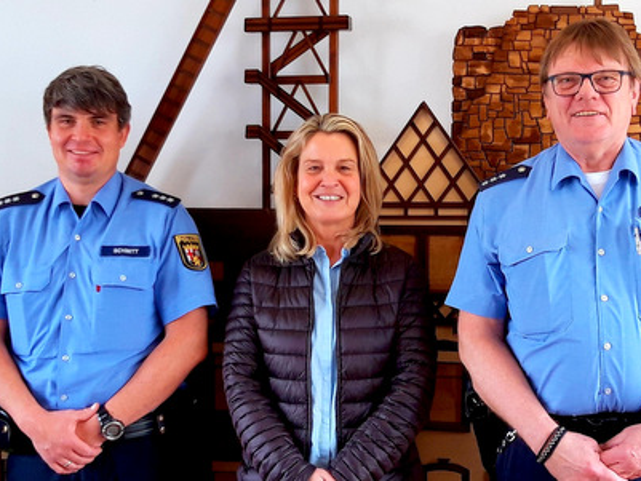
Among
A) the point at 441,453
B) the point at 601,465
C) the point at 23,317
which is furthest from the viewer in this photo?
the point at 441,453

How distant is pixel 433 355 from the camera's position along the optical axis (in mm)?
1764

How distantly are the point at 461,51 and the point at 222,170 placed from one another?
0.77 m

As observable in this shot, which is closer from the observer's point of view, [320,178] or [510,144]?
[320,178]

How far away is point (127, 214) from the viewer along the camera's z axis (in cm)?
186

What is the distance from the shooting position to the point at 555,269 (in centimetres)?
157

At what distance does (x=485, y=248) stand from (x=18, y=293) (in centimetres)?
102

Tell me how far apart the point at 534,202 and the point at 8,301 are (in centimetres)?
115

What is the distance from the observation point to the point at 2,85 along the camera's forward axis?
102 inches

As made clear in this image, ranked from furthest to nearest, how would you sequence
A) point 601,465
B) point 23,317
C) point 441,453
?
point 441,453 → point 23,317 → point 601,465

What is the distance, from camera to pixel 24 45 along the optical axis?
8.39 ft

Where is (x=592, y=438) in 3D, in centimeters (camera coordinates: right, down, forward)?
(49, 36, 151)

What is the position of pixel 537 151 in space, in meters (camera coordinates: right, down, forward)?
(0.58, -0.24, 2.24)

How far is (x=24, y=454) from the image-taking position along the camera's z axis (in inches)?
70.3

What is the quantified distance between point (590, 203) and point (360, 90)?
3.17 ft

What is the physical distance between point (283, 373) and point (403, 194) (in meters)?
0.69

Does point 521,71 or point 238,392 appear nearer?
point 238,392

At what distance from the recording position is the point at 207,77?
8.08ft

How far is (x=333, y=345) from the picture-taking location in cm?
172

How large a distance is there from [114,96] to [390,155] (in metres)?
0.76

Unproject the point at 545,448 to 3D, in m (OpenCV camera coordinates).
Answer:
(0.41, 0.38, 1.51)

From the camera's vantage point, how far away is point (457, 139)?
7.48 ft

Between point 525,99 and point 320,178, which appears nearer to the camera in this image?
point 320,178
